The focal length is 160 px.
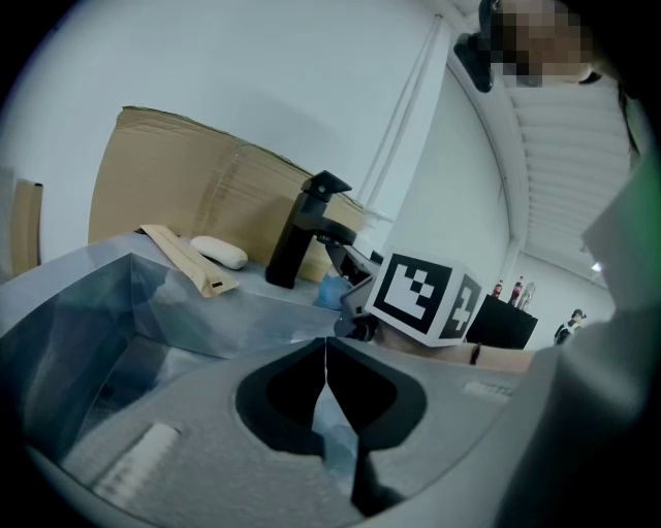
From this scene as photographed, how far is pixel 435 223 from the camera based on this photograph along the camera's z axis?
73.5 cm

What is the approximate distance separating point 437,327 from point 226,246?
271mm

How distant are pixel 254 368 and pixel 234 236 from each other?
0.835ft

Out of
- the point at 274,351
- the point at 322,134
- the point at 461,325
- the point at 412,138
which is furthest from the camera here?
the point at 412,138

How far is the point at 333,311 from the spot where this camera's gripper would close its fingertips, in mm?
133

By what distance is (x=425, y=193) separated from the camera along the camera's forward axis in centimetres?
69.3

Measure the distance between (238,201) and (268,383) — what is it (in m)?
0.28

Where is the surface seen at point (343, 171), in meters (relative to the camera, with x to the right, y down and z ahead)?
(0.034, -0.211, 0.331)

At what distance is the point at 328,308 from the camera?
23.8 cm

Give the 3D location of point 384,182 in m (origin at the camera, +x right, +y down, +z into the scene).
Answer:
(0.140, -0.202, 0.353)

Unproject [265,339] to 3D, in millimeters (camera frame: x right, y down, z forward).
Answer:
(-93, 115, 209)

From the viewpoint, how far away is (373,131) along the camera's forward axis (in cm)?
32.4

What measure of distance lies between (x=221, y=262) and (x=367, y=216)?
0.747 ft

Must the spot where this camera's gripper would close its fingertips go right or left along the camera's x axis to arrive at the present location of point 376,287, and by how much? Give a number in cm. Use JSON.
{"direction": "right", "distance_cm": 3.4}

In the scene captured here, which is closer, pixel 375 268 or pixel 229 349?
pixel 375 268

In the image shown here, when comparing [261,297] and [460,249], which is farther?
[460,249]

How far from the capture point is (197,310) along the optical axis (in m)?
0.16

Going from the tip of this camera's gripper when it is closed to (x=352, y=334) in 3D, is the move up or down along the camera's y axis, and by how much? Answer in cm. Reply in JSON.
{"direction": "down", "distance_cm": 3.2}

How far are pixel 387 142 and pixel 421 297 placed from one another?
0.43m

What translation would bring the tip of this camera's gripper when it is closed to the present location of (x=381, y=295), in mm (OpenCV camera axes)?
(37, -25, 18)

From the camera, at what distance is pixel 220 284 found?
0.15 meters

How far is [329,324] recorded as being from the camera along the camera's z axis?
9.69 inches

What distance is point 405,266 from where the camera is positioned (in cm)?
11.8

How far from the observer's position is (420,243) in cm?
73.9

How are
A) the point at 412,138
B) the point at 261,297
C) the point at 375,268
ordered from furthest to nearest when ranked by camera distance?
the point at 412,138, the point at 261,297, the point at 375,268

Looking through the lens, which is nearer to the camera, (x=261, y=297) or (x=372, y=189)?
(x=261, y=297)

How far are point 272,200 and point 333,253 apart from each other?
15.7 centimetres
